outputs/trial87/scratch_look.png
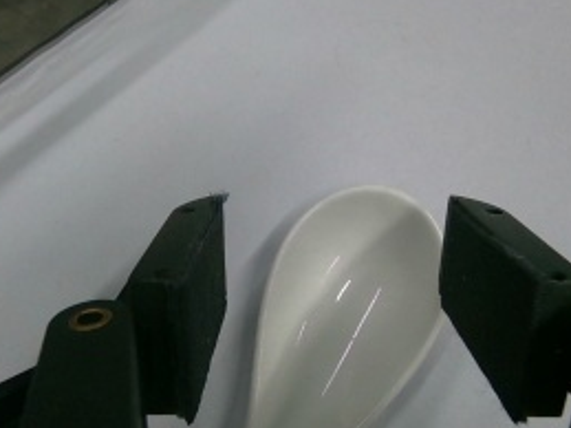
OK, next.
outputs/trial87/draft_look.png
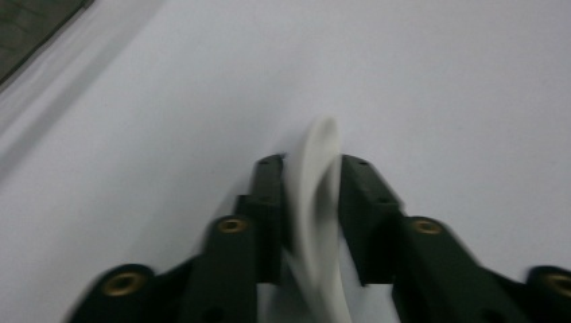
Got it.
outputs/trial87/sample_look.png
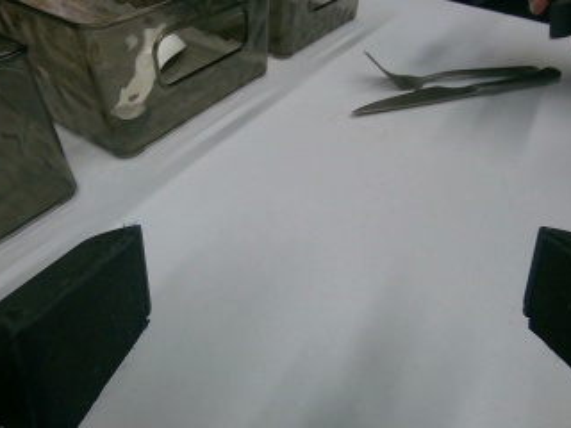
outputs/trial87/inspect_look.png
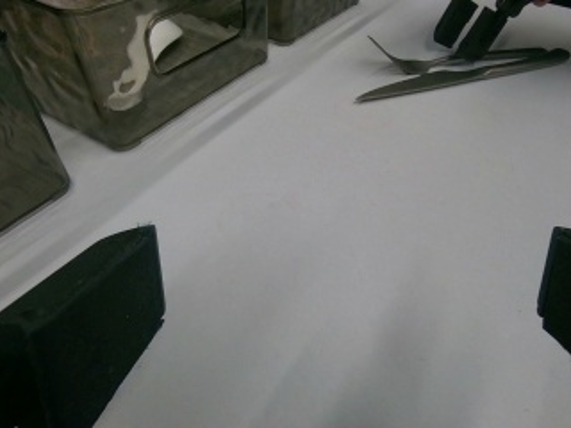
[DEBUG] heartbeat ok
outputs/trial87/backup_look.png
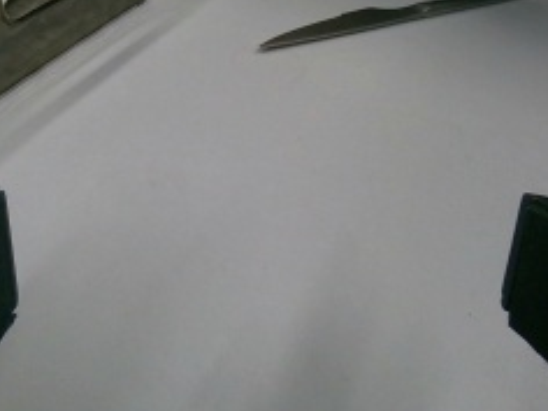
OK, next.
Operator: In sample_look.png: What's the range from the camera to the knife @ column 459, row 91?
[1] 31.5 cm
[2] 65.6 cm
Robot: [1]
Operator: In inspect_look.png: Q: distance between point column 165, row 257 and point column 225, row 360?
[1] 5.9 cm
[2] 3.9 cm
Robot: [1]
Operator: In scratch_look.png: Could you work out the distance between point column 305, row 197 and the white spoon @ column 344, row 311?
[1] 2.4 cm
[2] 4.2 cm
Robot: [2]
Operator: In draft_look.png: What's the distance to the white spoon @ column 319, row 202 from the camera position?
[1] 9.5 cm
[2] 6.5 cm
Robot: [1]
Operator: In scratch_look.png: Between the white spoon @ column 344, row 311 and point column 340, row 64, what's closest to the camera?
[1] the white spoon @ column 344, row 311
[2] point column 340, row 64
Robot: [1]
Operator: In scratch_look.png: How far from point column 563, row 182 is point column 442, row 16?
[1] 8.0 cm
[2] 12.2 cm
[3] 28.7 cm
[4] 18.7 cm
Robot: [1]
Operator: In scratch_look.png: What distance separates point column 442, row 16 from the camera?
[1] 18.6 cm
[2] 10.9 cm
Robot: [1]
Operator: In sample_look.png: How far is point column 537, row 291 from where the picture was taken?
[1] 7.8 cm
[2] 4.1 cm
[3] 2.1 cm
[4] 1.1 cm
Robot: [1]
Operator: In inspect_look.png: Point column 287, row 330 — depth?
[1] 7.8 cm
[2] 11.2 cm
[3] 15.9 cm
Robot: [3]
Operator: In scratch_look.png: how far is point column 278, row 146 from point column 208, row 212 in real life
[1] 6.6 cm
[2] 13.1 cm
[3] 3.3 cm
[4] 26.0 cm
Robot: [1]
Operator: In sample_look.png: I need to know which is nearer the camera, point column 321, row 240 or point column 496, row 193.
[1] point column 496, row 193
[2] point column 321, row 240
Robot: [2]
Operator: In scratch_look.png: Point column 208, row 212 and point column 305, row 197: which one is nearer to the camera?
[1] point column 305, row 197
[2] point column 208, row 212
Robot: [2]
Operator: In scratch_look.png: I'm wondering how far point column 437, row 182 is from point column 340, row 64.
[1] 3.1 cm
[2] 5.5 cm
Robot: [2]
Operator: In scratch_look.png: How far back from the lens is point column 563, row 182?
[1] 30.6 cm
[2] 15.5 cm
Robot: [2]
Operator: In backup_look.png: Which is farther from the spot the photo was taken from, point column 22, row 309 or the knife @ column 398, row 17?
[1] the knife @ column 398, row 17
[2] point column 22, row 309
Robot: [1]
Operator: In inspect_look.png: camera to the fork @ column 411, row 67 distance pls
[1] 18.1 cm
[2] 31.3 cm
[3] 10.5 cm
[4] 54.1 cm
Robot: [2]
